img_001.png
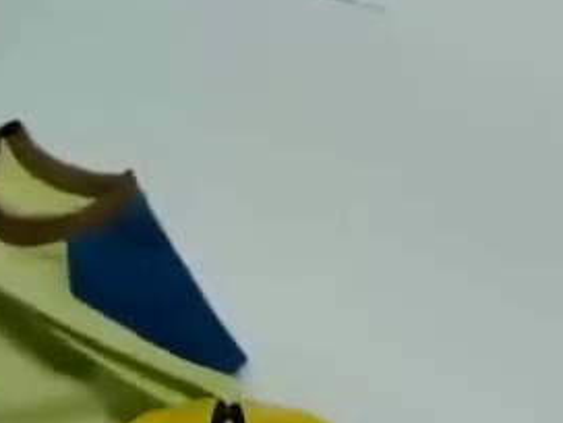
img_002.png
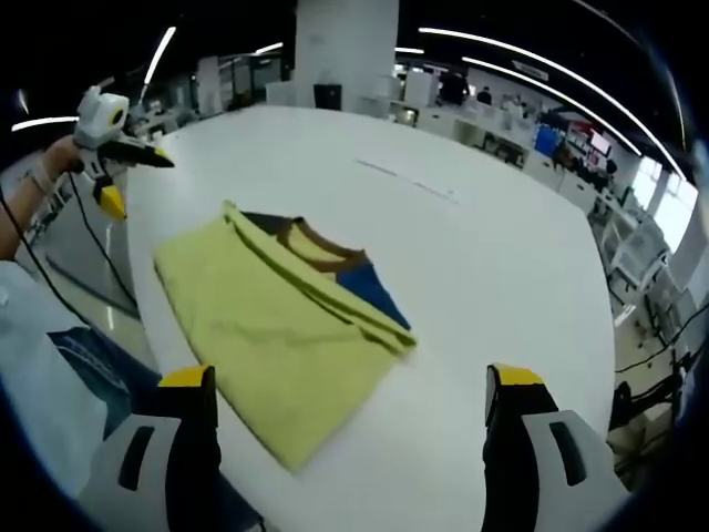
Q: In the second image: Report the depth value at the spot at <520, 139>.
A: About 1.545 meters.
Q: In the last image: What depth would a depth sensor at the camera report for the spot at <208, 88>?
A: Close to 3.365 meters.
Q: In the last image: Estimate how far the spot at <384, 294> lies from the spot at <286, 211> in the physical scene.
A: approx 0.228 meters
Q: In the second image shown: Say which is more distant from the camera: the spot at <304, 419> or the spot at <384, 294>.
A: Probably the spot at <384, 294>.
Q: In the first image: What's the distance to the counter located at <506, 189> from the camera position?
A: That's 0.226 meters.
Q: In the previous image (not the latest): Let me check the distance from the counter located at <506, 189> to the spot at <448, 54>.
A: Approximately 0.138 meters.
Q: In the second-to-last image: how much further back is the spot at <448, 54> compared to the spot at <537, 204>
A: Approximately 0.092 meters.
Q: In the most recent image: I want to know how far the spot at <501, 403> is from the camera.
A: Its depth is about 0.068 meters.
